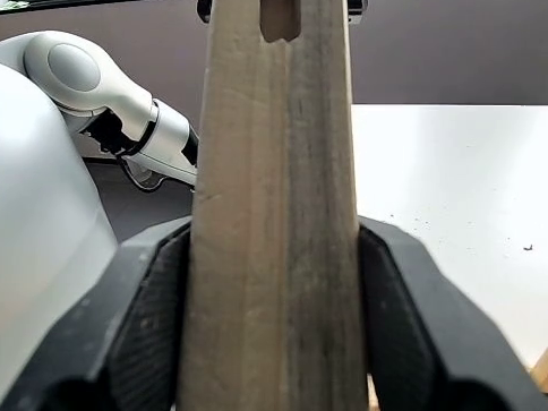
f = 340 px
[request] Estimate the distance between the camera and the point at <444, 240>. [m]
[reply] About 0.473 metres
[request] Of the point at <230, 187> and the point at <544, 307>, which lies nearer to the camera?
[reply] The point at <230, 187>
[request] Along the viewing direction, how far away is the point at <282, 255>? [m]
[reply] About 0.084 metres
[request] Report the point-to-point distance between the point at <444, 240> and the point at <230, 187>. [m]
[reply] About 0.460 metres
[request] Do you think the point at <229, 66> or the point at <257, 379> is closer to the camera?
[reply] The point at <257, 379>
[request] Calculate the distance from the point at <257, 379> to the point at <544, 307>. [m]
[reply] About 0.436 metres
